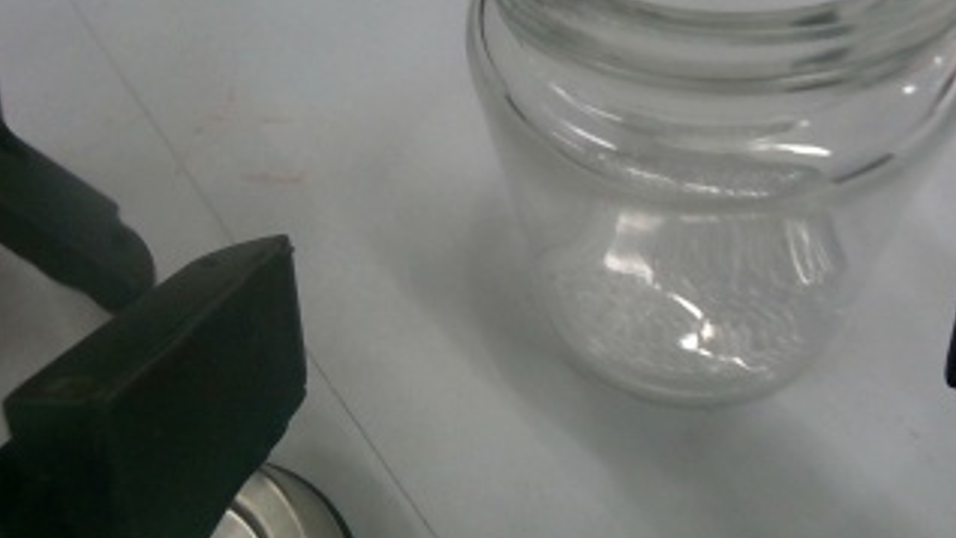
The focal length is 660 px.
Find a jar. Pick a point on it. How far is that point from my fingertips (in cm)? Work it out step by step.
Where the fingertips would meet: at (615, 257), depth ≈ 11.2 cm
Jar: at (717, 136), depth ≈ 17.8 cm
Forward = object depth − fingertip depth = 17.8 − 11.2 = 6.6 cm
Right of the fingertips ≈ 3.3 cm
Down from the fingertips ≈ -2.9 cm
Distance = √(forward² + right² + down²) = √(6.6² + 3.3² + (-2.9)²) = 7.9 cm
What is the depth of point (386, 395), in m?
0.152
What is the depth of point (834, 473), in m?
0.132
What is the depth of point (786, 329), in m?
0.149
